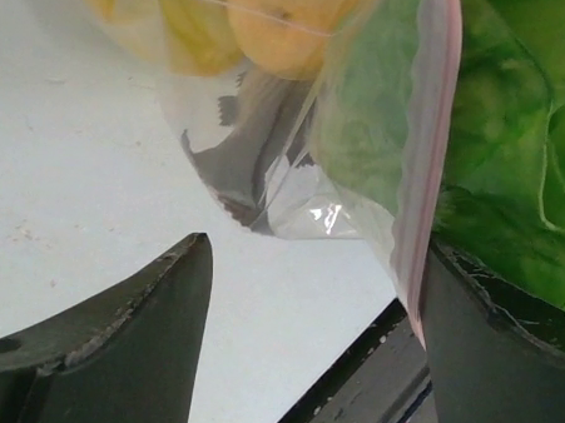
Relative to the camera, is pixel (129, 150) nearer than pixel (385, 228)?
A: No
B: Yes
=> A
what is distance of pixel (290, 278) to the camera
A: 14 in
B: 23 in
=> A
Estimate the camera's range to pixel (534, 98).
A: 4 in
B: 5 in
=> A
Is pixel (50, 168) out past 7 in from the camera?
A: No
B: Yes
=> B
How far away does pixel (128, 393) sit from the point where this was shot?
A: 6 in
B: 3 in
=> B
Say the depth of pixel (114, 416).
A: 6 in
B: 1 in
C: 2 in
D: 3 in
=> D
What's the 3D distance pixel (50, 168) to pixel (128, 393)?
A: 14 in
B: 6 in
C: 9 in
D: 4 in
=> C
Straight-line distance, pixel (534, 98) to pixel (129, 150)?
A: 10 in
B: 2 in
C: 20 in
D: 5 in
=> A
